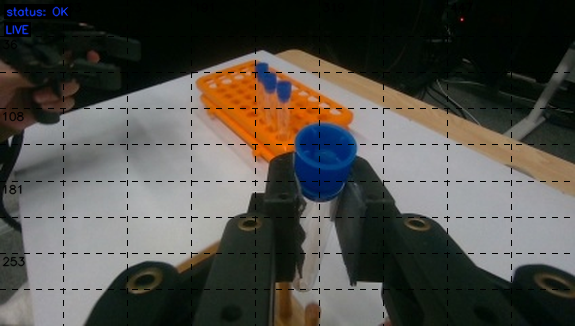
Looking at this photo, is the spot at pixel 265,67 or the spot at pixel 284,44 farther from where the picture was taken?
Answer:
That would be the spot at pixel 284,44.
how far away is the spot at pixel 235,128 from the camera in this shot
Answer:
That's 42.3 centimetres.
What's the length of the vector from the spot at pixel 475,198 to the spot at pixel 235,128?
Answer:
Somewhere around 31.5 centimetres.
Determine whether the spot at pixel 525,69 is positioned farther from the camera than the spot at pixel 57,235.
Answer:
yes
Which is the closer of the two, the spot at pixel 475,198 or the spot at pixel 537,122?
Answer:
the spot at pixel 475,198
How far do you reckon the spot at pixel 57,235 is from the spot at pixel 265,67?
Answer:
29.3 centimetres or so.
